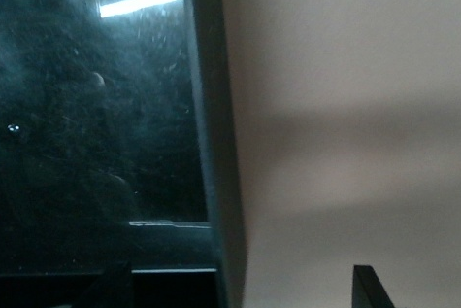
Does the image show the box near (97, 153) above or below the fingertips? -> In the image, the box near (97, 153) is above the fingertips.
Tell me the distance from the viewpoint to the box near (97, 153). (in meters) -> I'd say 0.25 meters.
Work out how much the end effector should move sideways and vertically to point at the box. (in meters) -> 0.11 meters left and 0.04 meters up in the gripper's frame.
